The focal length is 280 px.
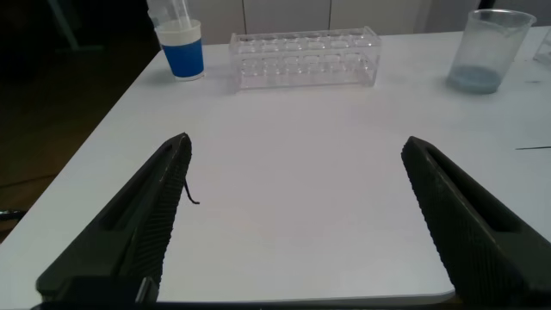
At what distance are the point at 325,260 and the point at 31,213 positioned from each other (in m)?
0.307

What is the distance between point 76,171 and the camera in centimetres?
33.9

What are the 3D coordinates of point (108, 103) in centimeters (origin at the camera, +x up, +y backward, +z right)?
(37.6, -206.3, -120.6)

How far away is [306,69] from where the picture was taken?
0.458 meters

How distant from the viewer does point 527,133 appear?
13.90 inches

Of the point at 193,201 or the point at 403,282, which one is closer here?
the point at 403,282

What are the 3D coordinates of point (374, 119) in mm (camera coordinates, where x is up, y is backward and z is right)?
(49, -391, 147)

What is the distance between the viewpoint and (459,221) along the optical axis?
3.25 inches

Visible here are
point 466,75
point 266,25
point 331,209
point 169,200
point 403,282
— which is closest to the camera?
point 169,200

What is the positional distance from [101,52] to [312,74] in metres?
3.163

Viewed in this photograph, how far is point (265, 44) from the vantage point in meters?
0.455

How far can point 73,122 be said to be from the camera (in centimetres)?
188.8

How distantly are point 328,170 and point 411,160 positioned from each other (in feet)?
0.673

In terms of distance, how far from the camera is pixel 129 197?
8.5 centimetres

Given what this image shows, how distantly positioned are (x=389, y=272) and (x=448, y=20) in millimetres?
1356

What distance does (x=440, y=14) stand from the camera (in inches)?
47.09

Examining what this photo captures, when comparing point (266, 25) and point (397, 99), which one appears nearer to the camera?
point (397, 99)
